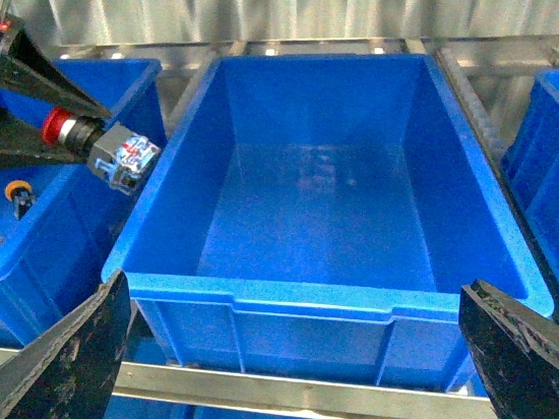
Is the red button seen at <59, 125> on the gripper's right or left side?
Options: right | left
left
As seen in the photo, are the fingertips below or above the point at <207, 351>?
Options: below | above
above
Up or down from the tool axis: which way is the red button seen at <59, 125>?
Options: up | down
down
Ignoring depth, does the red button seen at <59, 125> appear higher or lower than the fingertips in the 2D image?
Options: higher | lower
higher
